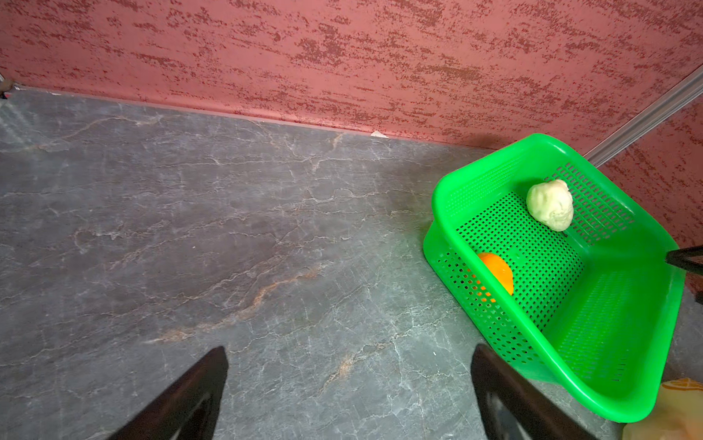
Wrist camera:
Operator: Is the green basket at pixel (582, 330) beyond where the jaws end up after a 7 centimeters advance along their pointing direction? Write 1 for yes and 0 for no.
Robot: 1
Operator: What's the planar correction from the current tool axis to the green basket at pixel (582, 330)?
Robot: Shift 30.6 centimeters to the right and 17.8 centimeters down.
